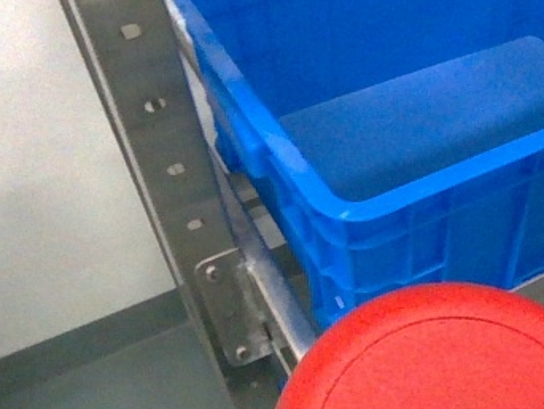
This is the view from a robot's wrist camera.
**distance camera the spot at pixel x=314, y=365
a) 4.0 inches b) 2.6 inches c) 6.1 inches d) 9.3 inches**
b)

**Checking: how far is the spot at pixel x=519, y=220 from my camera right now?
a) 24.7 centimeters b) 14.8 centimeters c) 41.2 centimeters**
c)

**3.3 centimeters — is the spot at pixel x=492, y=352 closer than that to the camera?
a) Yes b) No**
b)

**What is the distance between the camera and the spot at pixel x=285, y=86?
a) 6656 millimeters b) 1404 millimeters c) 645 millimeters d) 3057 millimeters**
c)

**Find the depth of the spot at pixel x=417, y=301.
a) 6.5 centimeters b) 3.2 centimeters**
a)

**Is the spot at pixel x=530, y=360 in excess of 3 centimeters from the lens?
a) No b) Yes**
b)

